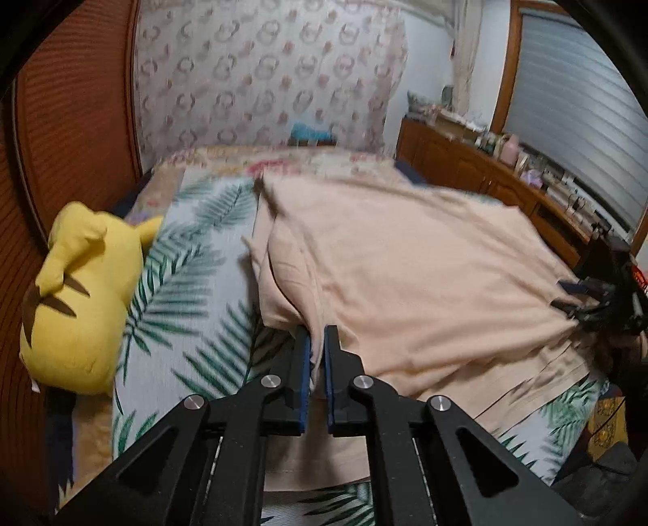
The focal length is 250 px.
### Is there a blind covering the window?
Yes, a grey blind covers the window.

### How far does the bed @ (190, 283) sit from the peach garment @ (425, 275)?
21 cm or so.

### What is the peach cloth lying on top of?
A white sheet with green leaves

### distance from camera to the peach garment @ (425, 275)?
Its depth is about 21 cm.

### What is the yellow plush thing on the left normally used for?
Cuddling or playing with

